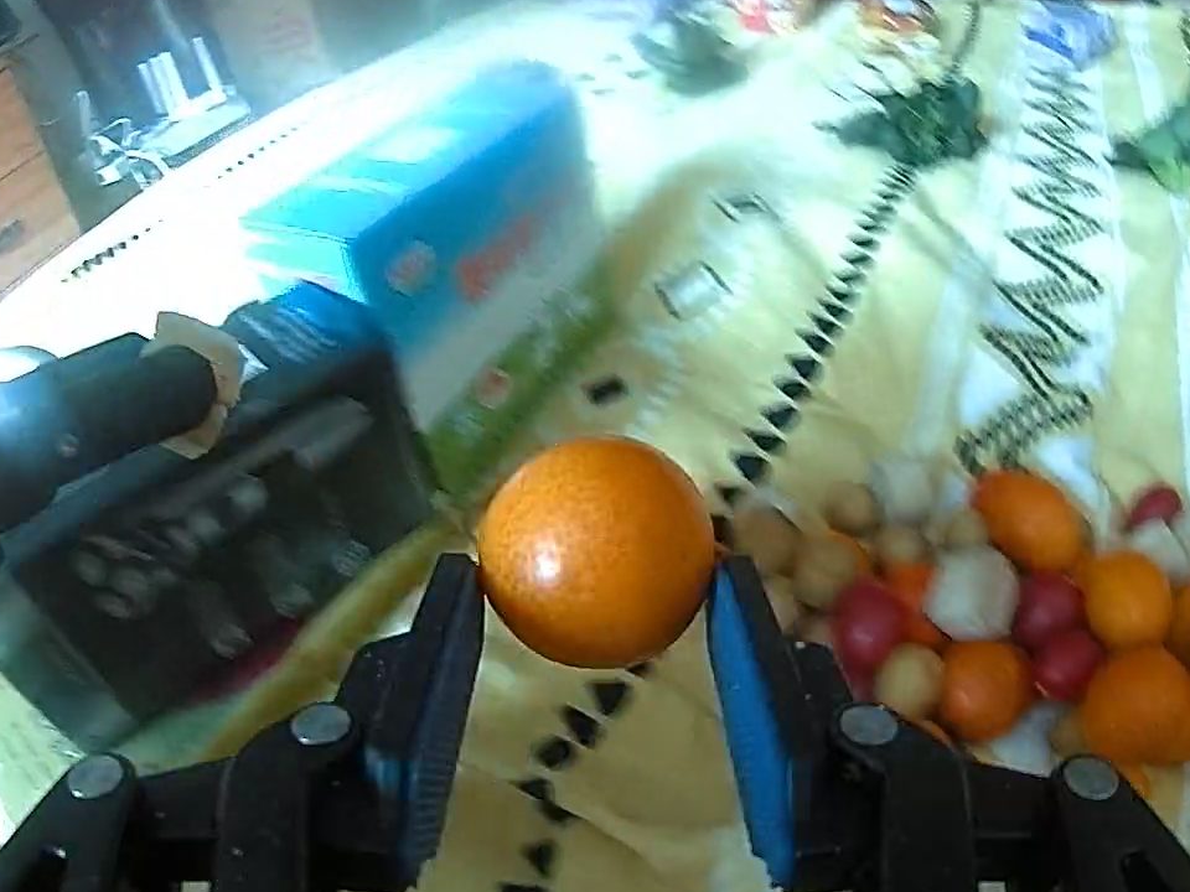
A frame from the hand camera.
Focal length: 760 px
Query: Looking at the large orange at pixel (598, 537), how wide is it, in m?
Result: 0.035 metres.
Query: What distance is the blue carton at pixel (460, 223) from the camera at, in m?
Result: 0.324 metres.
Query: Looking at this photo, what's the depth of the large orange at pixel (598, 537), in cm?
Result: 10.6 centimetres.
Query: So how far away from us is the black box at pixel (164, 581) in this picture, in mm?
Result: 226 millimetres.
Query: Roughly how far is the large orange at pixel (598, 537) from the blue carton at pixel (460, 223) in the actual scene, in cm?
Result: 24.5 centimetres.
